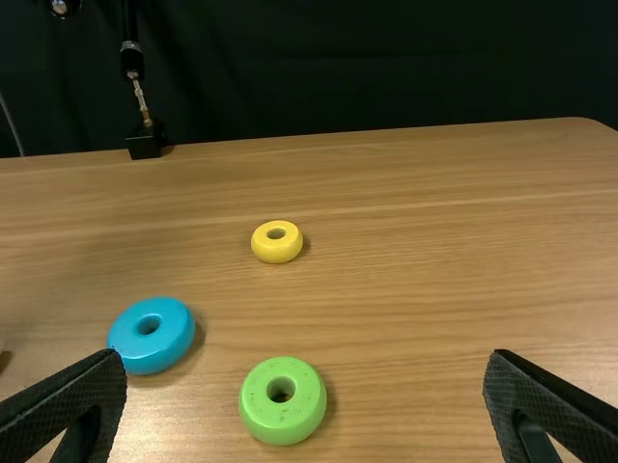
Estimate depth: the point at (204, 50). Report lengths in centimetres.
It's about 63.2 cm away.

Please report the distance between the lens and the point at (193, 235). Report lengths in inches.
Roughly 15.6 in from the viewpoint.

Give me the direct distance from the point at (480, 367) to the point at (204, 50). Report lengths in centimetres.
Around 62.4 cm.

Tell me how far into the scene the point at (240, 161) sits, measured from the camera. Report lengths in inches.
I'd say 21.1 in.

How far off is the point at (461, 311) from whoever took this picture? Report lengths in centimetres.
About 29.2 cm.

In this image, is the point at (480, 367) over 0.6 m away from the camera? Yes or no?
No

